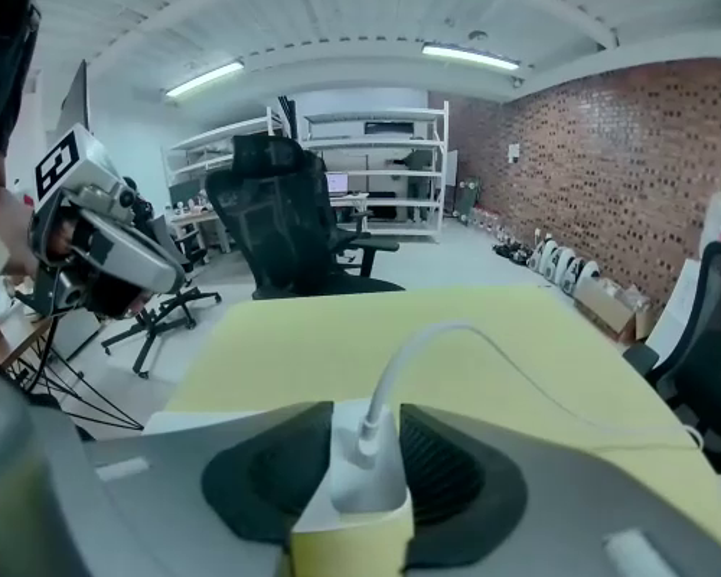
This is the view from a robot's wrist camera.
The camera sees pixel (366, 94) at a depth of 470.6 centimetres.
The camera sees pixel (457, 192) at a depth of 456.2 centimetres.
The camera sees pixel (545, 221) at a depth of 229.7 centimetres.
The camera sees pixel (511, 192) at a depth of 296.4 centimetres.
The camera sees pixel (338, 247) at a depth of 158.8 centimetres.
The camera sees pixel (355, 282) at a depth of 108.9 centimetres.
